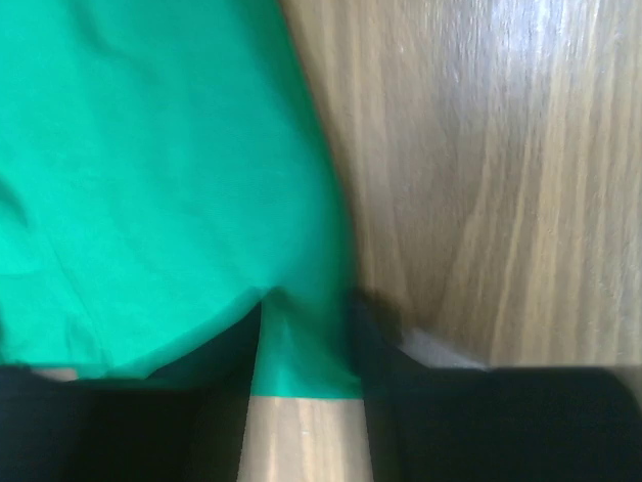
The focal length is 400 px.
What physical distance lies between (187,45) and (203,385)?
0.393 ft

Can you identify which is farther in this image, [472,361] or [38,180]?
[38,180]

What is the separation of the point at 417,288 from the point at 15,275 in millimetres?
245

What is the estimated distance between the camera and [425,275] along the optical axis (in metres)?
0.13

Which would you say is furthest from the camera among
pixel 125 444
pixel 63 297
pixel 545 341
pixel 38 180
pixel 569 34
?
pixel 63 297

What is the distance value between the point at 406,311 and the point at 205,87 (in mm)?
107

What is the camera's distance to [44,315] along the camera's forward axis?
24.5 centimetres

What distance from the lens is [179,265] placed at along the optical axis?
0.17 metres

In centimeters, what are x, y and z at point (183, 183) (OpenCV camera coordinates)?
(-5.5, -2.3, 16.0)

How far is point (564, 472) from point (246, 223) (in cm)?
13.4

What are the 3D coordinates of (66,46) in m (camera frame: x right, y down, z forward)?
(-0.105, -0.081, 0.165)

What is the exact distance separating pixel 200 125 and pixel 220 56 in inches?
0.99

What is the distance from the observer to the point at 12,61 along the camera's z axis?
184 millimetres

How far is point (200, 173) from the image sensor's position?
15.4cm

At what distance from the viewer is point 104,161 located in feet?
0.58

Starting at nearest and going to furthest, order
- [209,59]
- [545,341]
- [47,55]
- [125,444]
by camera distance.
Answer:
[125,444], [545,341], [209,59], [47,55]

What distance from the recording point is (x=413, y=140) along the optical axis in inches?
4.88

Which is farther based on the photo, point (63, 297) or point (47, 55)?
point (63, 297)

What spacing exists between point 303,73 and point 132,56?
0.07m

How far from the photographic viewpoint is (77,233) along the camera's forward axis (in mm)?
202

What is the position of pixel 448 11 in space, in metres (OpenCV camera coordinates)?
(0.035, -0.063, 0.109)

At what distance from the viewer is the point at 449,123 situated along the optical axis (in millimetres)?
117
